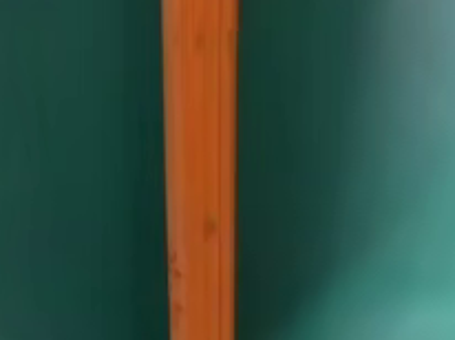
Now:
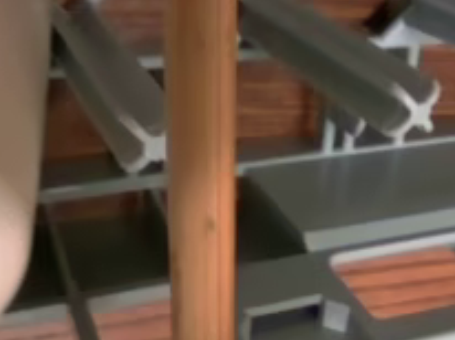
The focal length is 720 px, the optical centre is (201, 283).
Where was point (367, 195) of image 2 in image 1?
out of view
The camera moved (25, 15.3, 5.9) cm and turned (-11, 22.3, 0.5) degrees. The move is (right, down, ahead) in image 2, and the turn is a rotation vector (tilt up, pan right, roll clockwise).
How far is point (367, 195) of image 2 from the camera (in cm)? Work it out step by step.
Same point in image 1: out of view, so can't triangulate
Depth by eye ≈ 20.8 cm
